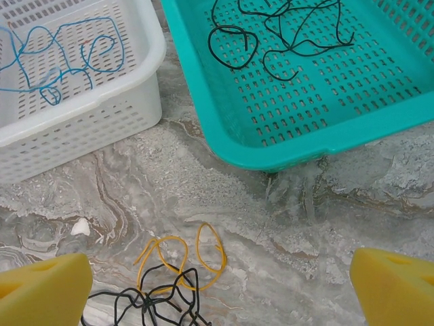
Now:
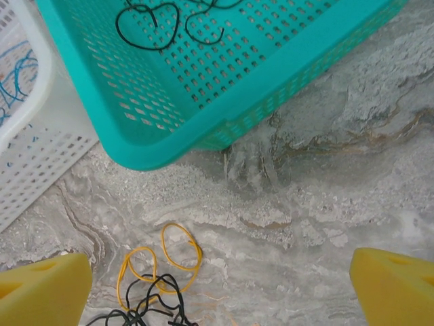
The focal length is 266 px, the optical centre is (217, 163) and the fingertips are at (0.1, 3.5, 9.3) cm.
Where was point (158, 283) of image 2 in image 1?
[181, 276]
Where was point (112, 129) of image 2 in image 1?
[217, 122]
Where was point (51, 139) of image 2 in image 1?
[122, 111]
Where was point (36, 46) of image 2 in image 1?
[152, 32]
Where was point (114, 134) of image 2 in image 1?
[217, 126]
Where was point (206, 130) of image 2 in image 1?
[305, 153]
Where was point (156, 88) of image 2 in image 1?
[226, 100]
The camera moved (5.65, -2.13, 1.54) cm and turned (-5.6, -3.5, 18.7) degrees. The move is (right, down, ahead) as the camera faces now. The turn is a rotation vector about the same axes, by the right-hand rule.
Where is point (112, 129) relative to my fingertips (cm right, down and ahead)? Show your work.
Same point in image 1: (217, 122)
Lens distortion: small
Without the rotation = (217, 122) rotated by (5.6, 3.5, -18.7) degrees = (215, 95)
Disparity in x = 215 - 112 = 103 px
Pixels from centre = 215 - 217 = -2 px
Depth = (focal length * move right - pixels from centre * move ahead) / disparity = (266 * 5.65 - (-2) * 1.54) / 103 = (1502.9 - (-3.08)) / 103 = 1505.98 / 103 = 14.6 cm
Right of the camera = (x - centre x) * depth / focal length = (112 - 217) * 14.6 / 266 = -5.8 cm
Down from the camera = (y - centre y) * depth / focal length = (129 - 163) * 14.6 / 266 = -1.9 cm
From the fingertips = (right, down, depth) - fingertips = (-5.8, -1.9, 14.6) - (0.1, 3.5, 9.3) = (-5.9, -5.4, 5.3) cm
Would closing now pinch that exact spot? no
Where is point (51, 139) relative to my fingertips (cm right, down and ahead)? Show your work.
Same point in image 1: (122, 111)
Lens distortion: small
Without the rotation = (122, 111) rotated by (5.6, 3.5, -18.7) degrees = (122, 116)
Disparity in x = 122 - 51 = 71 px
Pixels from centre = 122 - 217 = -95 px
Depth = (focal length * move right - pixels from centre * move ahead) / disparity = (266 * 5.65 - (-95) * 1.54) / 71 = (1502.9 - (-146.3)) / 71 = 1649.2 / 71 = 23.2 cm
Right of the camera ~ -14.7 cm
Down from the camera ~ -2.1 cm
From the fingertips = (right, down, depth) - fingertips = (-14.7, -2.1, 23.2) - (0.1, 3.5, 9.3) = (-14.8, -5.6, 13.9) cm
Would closing now pinch that exact spot? no
